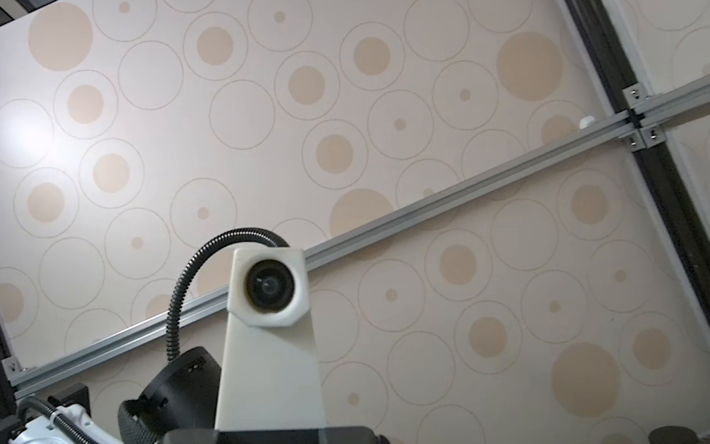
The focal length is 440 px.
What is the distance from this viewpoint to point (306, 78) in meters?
0.70

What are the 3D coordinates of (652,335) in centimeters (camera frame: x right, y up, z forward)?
(44.1, -16.2, 75.9)

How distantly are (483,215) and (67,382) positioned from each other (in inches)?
26.75

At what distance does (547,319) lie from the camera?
734 millimetres

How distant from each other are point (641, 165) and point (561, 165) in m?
0.12

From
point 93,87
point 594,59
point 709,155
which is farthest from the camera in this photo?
point 594,59

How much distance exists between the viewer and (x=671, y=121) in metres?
0.74

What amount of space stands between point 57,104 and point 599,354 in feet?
2.99

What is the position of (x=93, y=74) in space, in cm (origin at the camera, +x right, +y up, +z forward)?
(-41.1, 21.8, 63.5)

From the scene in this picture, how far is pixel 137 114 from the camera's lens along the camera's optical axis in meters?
0.64

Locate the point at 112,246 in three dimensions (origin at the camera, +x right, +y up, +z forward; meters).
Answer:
(-0.373, -0.035, 0.622)

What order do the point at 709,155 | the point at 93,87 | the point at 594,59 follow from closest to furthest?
the point at 93,87, the point at 709,155, the point at 594,59

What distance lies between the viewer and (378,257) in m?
0.70

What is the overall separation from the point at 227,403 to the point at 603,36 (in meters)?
0.81

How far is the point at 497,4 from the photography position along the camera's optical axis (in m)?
0.76

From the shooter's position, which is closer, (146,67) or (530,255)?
(146,67)

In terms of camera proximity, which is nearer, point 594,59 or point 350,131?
point 350,131

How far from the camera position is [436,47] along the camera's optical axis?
73.9cm

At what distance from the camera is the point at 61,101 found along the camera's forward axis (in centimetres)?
62.3

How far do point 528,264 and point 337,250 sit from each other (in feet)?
0.97

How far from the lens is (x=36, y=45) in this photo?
2.040ft

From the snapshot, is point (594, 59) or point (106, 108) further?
point (594, 59)

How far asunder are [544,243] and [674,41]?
0.974 feet
